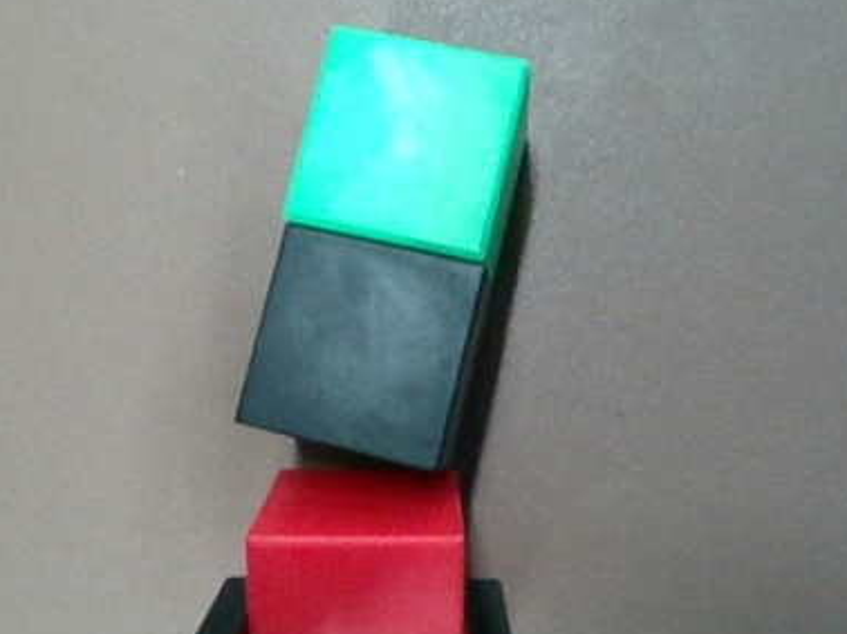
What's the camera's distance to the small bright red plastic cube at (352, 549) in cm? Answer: ~13.8 cm.
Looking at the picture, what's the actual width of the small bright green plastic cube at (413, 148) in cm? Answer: ~3.9 cm.
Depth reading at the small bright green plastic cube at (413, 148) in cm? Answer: ~15.3 cm.
